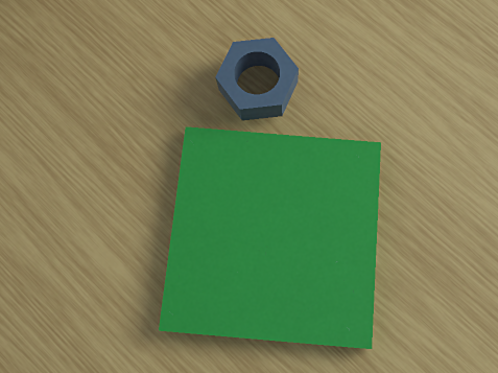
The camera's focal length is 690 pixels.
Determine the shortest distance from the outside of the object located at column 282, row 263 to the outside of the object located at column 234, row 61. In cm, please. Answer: 0.7 centimeters
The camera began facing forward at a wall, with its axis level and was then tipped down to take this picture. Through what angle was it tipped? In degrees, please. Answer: 78°
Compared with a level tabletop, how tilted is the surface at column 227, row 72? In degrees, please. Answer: 0°
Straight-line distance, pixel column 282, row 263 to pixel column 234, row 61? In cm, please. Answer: 9.1 centimeters
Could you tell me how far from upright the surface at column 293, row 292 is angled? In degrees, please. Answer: 90°
